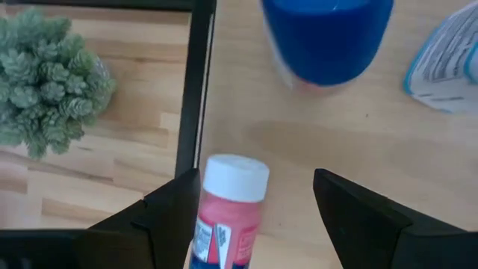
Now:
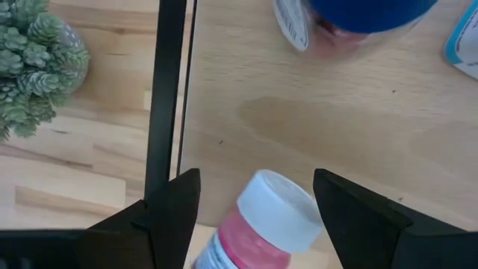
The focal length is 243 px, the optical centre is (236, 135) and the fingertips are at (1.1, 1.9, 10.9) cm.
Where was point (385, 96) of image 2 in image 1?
[361, 119]
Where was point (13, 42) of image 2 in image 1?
[58, 75]
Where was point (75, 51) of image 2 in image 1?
[105, 80]
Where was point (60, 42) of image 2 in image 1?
[92, 72]
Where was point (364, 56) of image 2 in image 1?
[340, 89]
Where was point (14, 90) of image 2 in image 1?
[56, 114]
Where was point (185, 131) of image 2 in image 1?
[203, 147]
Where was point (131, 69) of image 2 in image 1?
[150, 94]
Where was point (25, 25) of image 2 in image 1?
[66, 60]
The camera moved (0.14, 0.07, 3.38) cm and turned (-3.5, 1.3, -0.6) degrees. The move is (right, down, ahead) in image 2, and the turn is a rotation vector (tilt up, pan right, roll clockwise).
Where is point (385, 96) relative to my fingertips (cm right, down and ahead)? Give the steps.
In image 1: (361, 119)
Lens distortion: small
Without the rotation = (361, 119) rotated by (3.5, -1.3, 0.6) degrees = (355, 106)
Disparity in x = 355 − 385 = -30 px
Pixels from centre = 355 − 236 = 119 px
Depth = (focal length × move right − pixels from centre × move ahead) / disparity = (243 × 0.14 − 119 × 3.38) / (-30) = (34.02 − 402.22) / (-30) = -368.2 / (-30) = 12.3 cm
Right of the camera = (x − centre x) × depth / focal length = (385 − 236) × 12.3 / 243 = 7.5 cm
Down from the camera = (y − centre y) × depth / focal length = (96 − 135) × 12.3 / 243 = -2.0 cm
From the fingertips = (right, down, depth) − fingertips = (7.5, -2.0, 12.3) − (1.1, 1.9, 10.9) = (6.4, -3.9, 1.4) cm
Would the fingertips close on that exact spot? no
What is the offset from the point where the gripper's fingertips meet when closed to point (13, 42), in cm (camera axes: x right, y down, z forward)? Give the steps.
In image 1: (58, 75)
Lens distortion: small
Without the rotation = (58, 75) rotated by (3.5, -1.3, 0.6) degrees = (47, 56)
Disparity in x = 47 − 13 = 34 px
Pixels from centre = 47 − 236 = -189 px
Depth = (focal length × move right − pixels from centre × move ahead) / disparity = (243 × 0.14 − (-189) × 3.38) / 34 = (34.02 − (-638.82)) / 34 = 672.84 / 34 = 19.8 cm
Right of the camera ≈ -18.4 cm
Down from the camera ≈ -7.6 cm
From the fingertips = (right, down, depth) − fingertips = (-18.4, -7.6, 19.8) − (1.1, 1.9, 10.9) = (-19.5, -9.5, 8.9) cm
Would the fingertips close on that exact spot? no
